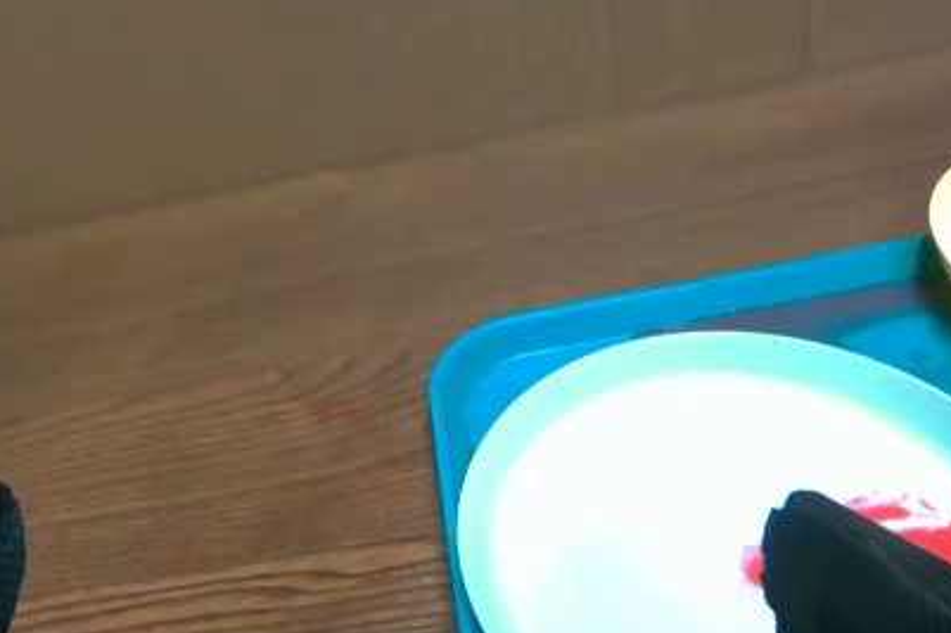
If the robot picked up the turquoise tray at (864, 299), it would carry it to the plate at (639, 461) by moving it to the left in the frame.
Vertical direction in the photo, the plate at (639, 461) to the turquoise tray at (864, 299): up.
